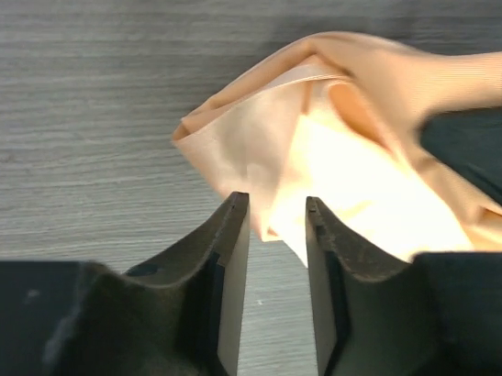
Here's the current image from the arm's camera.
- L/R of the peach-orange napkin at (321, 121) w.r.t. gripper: right
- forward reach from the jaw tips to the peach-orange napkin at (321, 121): 36mm
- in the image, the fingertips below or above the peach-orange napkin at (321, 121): below
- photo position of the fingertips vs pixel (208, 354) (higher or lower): higher
